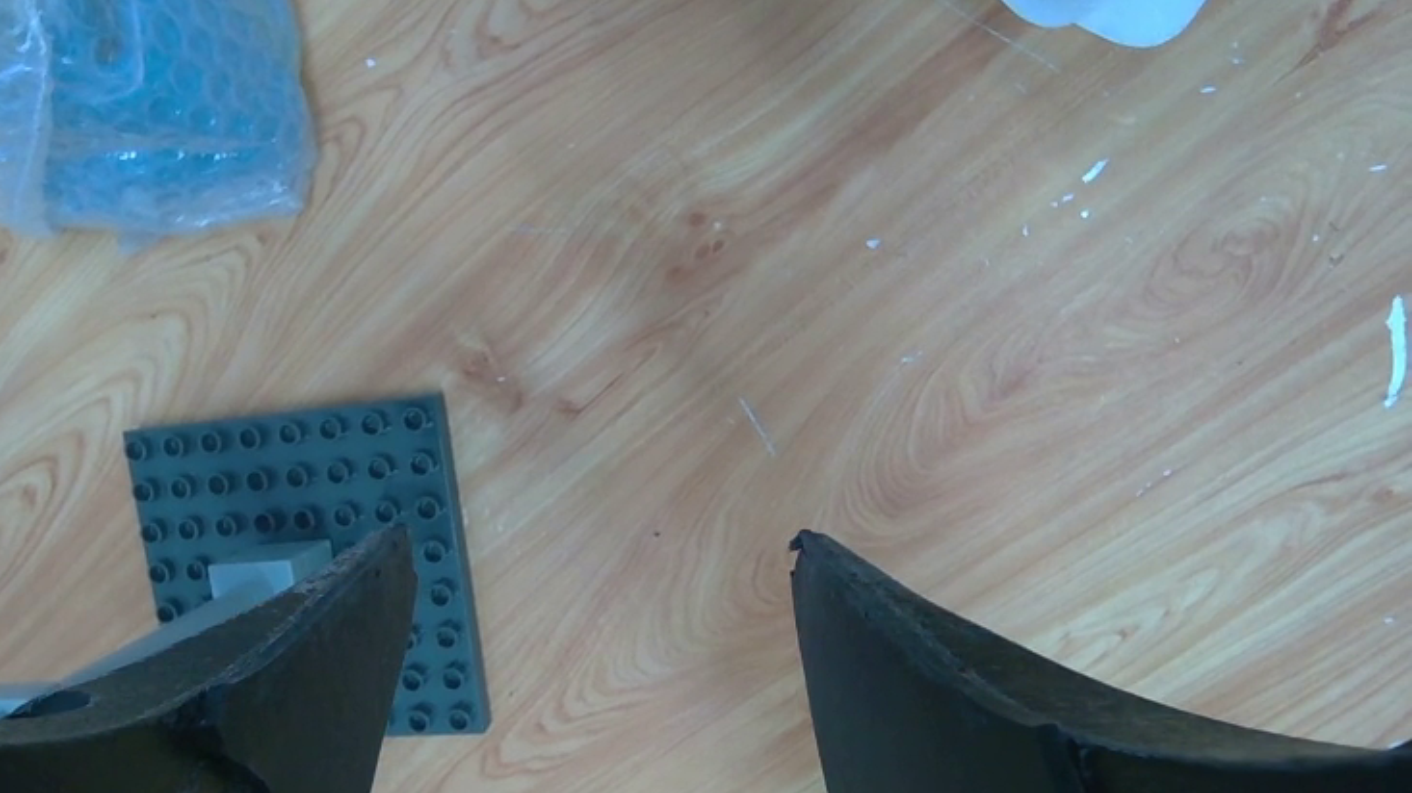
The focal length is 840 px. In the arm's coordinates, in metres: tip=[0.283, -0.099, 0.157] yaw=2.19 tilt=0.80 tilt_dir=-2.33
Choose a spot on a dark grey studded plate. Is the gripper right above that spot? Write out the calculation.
Dark grey studded plate: at (332, 472)
Spot straight below the gripper: (682, 451)
Error right in the image ≈ -0.127 m
Error up in the image ≈ -0.010 m
Image right, in the arm's axes = (cos(yaw), sin(yaw)) = (cos(2.19), sin(2.19)) = (-0.580, 0.814)
Image up, in the arm's axes = (-sin(yaw), cos(yaw)) = (-0.814, -0.580)
Move = error right * image right + error up * image up = -0.127 * (-0.580, 0.814) + (-0.010) * (-0.814, -0.580) = (0.082, -0.098) m
Target = tip + move = (0.283, -0.099) + (0.082, -0.098) = (0.365, -0.197) m
Length of the move = sqrt(0.082^2 + (-0.098)^2) = 0.128 m
Lined up (within 0.02 m)? 0.128 >= 0.02, so no
